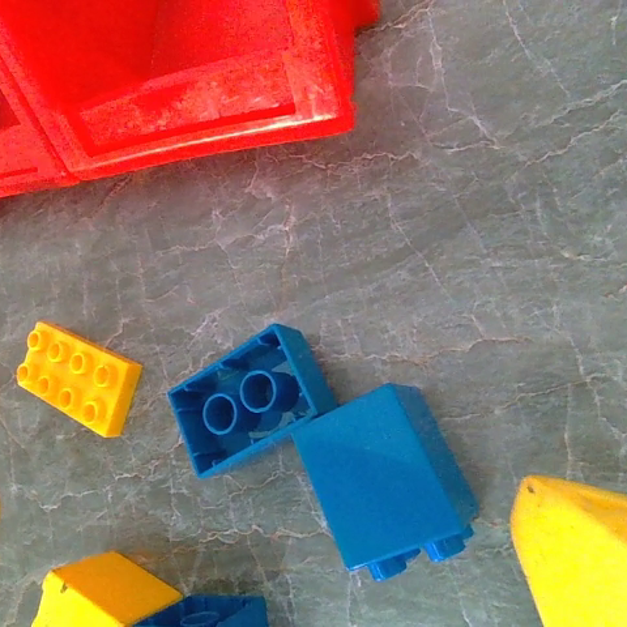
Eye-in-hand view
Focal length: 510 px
> To pass between the yellow lego near (88,382) and the blue lego near (259,392) without going around either, which side of the blue lego near (259,392) should the fingers skim past, left or right?
Left
> Suppose the robot picks up the blue lego near (259,392), then the yellow lego near (88,382). Which way does its hand move between the picks, left or right?
Left
